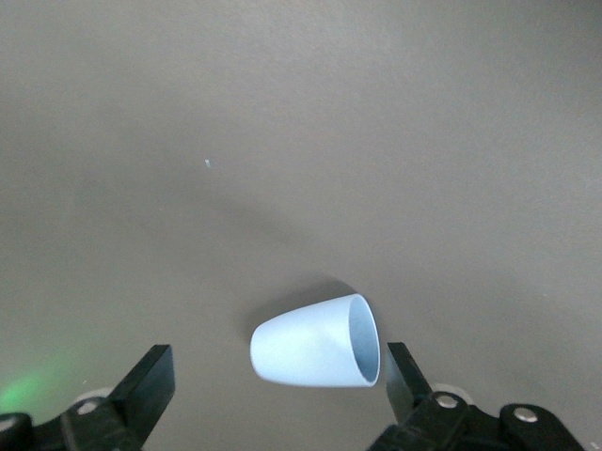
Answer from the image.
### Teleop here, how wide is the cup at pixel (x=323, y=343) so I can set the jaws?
approx. 6.7 cm

